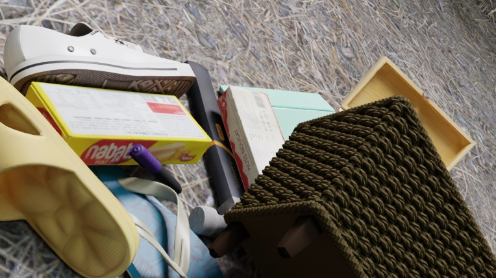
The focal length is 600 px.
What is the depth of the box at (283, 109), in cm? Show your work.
Edges: (240, 88), (334, 111)
Real span across the view ~ 15.3 cm
Apparent span = sqrt((334 - 240)**2 + (111 - 88)**2) = 97 px
Distance = focal length * real span / apparent span = 600 * 15.3 / 97 = 94.6 cm
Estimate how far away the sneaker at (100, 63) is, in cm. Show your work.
Edges: (4, 66), (192, 68)
Real span across the view ~ 22.8 cm
Apparent span = sqrt((192 - 4)**2 + (68 - 66)**2) = 188 px
Distance = focal length * real span / apparent span = 600 * 22.8 / 188 = 72.8 cm
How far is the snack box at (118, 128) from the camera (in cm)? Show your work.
Edges: (48, 121), (211, 139)
Real span across the view ~ 18.5 cm
Apparent span = sqrt((211 - 48)**2 + (139 - 121)**2) = 164 px
Distance = focal length * real span / apparent span = 600 * 18.5 / 164 = 67.7 cm
